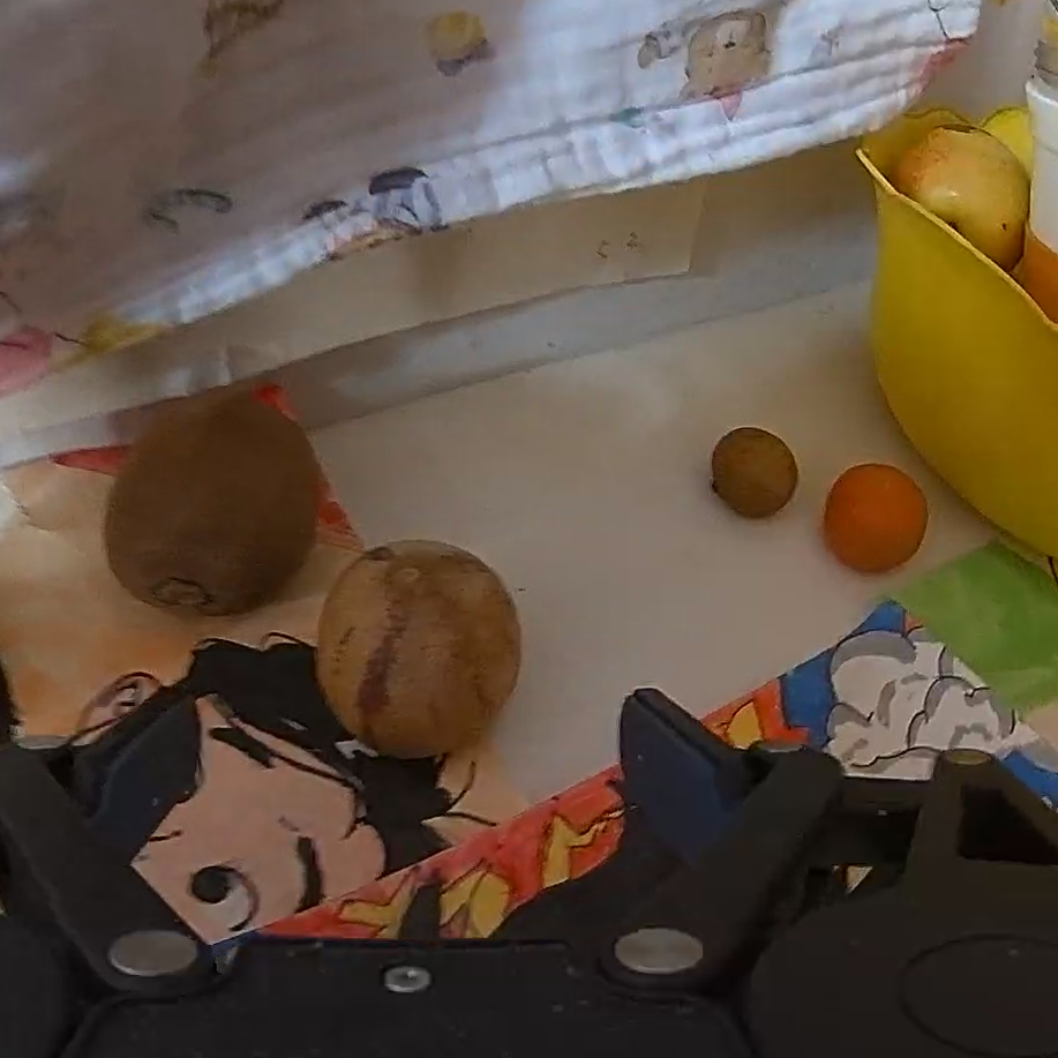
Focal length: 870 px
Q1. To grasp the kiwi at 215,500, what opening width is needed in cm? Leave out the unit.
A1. 5.5

